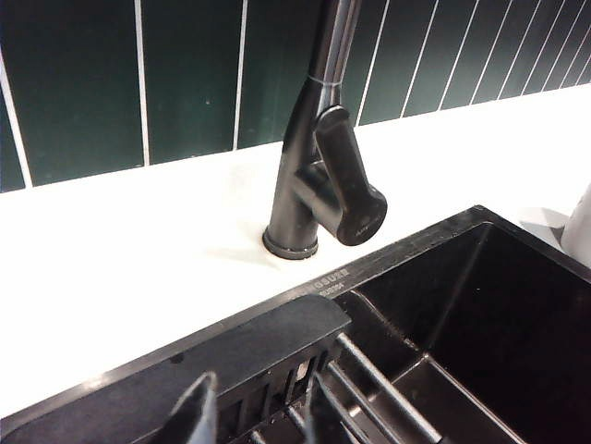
Is the faucet still farther away than 10cm along the line the tool tip is pointing? -> Yes.
Where's the faucet relative to the claw, left or right? -> right
